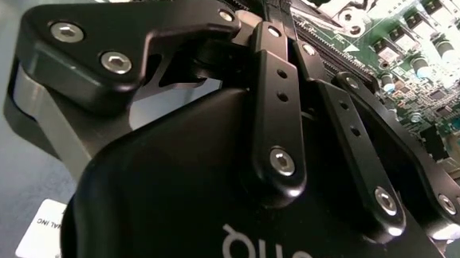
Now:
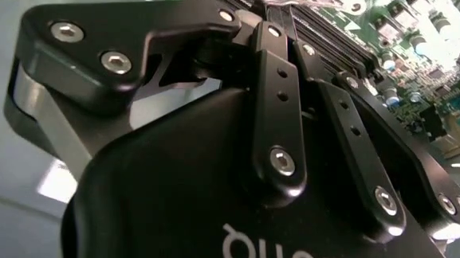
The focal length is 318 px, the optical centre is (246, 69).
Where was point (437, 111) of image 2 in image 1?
[438, 132]
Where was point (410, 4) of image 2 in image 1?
[411, 28]
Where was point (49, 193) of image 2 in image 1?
[27, 253]
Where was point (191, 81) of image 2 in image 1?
on the gripper
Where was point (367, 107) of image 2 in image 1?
on the gripper
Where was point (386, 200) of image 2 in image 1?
on the gripper
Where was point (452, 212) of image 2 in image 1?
on the gripper
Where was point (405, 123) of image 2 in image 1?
hidden
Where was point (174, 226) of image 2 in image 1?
on the gripper
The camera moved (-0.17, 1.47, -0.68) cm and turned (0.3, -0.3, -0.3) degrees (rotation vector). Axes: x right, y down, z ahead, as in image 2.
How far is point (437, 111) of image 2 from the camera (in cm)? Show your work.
Match in image 1: (438, 132)
Lens distortion: small
Corrected for the turn = (438, 132) rotated by (-0.3, 0.3, 0.3) degrees = (440, 135)
Shift in y = 135 - 111 = 24 px
Pixels from centre = 135 - 69 = 66 px
Depth = (focal length · move down - pixels from centre · move ahead) / shift = (318 · 1.47 - 66 · (-0.68)) / 24 = (467.46 - (-44.88)) / 24 = 512.34 / 24 = 21.3 cm
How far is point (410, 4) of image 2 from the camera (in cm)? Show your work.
Match in image 1: (411, 28)
Lens distortion: small
Corrected for the turn = (411, 28) rotated by (-0.3, 0.3, 0.3) degrees = (413, 30)
Shift in y = 30 - 4 = 26 px
Pixels from centre = 30 - 69 = -39 px
Depth = (focal length · move down - pixels from centre · move ahead) / shift = (318 · 1.47 - (-39) · (-0.68)) / 26 = (467.46 - 26.52) / 26 = 440.94 / 26 = 17.0 cm
